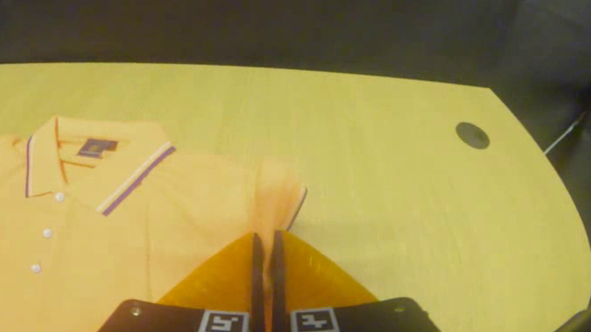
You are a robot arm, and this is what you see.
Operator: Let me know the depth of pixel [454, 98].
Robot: 391 mm.
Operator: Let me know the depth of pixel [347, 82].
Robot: 393 mm.
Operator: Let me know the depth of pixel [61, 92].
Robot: 307 mm.
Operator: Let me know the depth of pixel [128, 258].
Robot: 182 mm.
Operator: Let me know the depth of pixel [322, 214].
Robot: 241 mm.
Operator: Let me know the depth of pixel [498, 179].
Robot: 279 mm.
